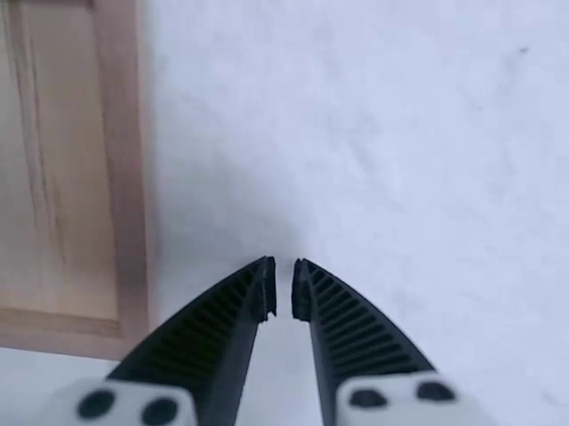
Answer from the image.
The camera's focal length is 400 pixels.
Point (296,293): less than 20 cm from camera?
Yes

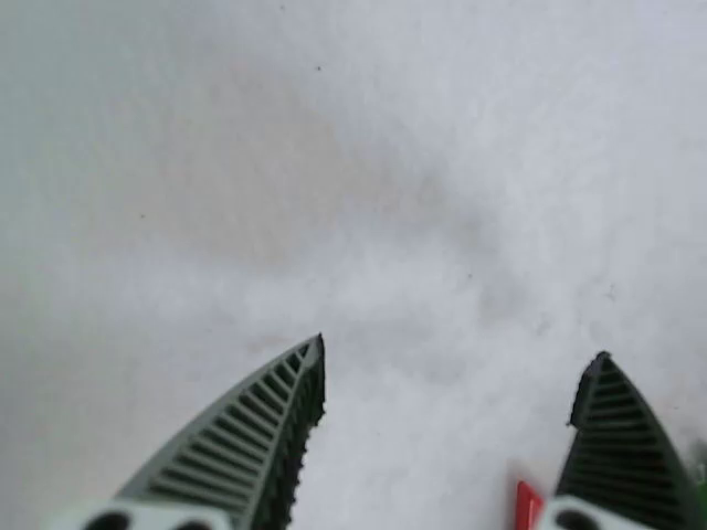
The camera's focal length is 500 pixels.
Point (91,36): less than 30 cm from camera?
Yes

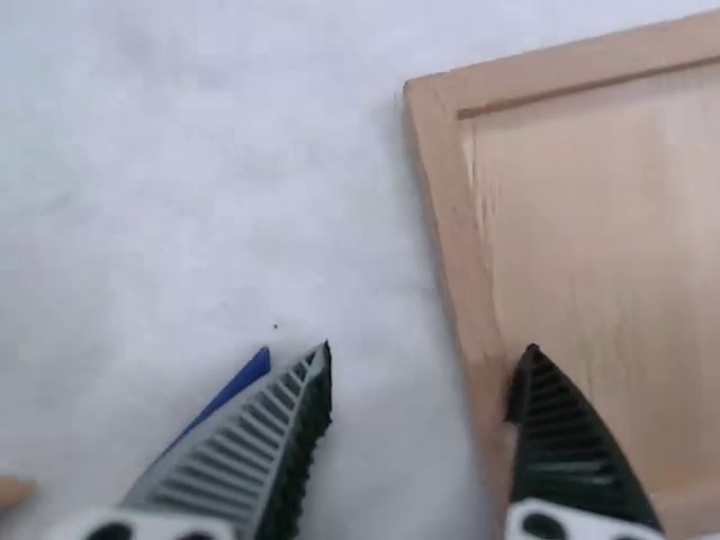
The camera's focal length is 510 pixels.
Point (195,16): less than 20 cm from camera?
Yes

